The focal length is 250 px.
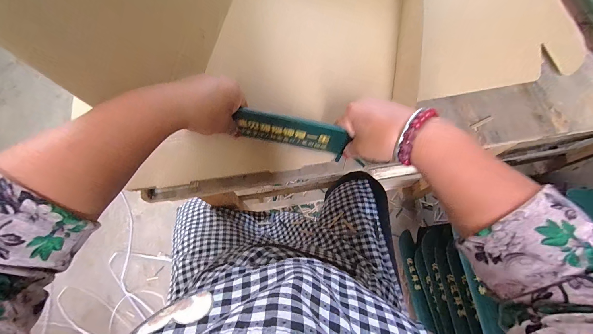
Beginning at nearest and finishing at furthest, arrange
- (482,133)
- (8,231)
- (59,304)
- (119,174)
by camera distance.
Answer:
1. (8,231)
2. (119,174)
3. (482,133)
4. (59,304)

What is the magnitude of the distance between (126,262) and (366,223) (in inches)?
41.03

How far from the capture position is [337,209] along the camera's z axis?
58.1 cm

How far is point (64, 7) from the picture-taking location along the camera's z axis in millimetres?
326

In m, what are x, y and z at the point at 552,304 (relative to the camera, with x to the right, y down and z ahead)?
(0.197, 0.106, 0.195)

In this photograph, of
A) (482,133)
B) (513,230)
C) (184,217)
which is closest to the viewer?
(513,230)

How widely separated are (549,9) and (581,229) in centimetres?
49.9

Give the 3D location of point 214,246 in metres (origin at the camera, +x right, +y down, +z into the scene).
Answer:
(-0.178, 0.172, 0.552)

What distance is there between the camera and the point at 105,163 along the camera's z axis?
220mm

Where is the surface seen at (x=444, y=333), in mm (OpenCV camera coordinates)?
(458, 516, 785)

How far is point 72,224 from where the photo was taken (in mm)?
202

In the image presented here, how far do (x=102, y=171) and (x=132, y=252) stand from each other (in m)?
1.053

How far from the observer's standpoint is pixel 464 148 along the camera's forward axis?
0.233 metres

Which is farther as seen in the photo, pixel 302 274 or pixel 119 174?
pixel 119 174

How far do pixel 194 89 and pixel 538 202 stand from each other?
1.050 feet

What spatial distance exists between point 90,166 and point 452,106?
1.761 feet

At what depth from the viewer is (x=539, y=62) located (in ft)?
1.367

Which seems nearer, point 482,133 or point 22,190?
point 22,190

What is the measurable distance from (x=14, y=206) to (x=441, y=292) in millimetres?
953

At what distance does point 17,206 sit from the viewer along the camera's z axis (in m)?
0.174

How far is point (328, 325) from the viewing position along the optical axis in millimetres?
165

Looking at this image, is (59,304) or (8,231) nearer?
(8,231)

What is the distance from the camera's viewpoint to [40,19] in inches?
12.12
